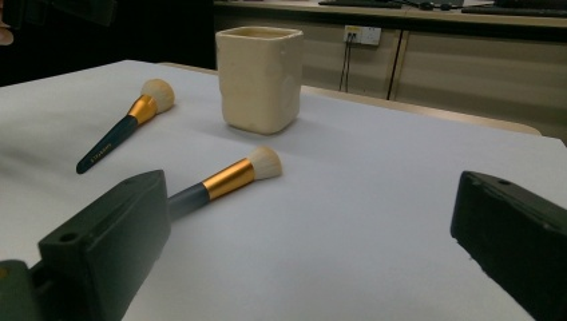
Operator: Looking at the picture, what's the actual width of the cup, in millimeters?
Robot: 93 mm
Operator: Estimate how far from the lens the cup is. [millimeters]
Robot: 291 mm
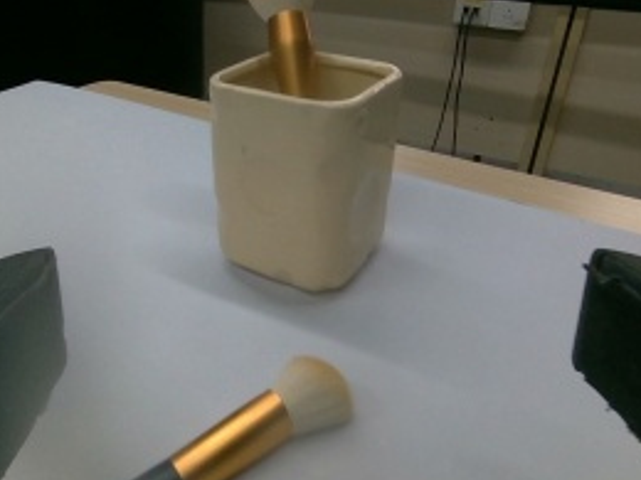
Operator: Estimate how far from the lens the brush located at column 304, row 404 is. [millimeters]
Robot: 206 mm
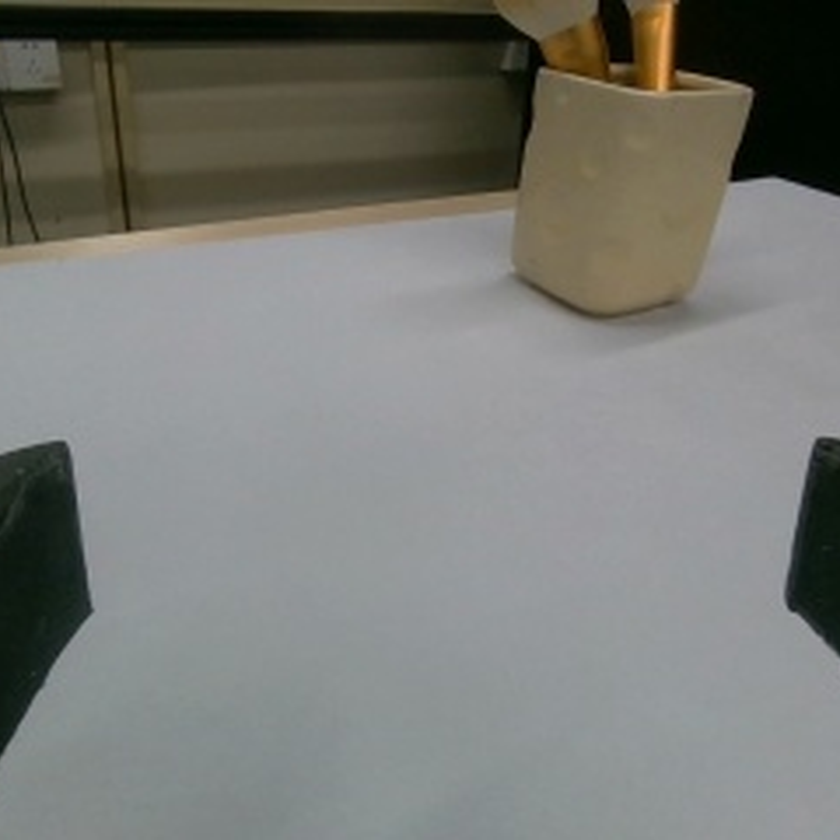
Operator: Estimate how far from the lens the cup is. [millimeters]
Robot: 337 mm
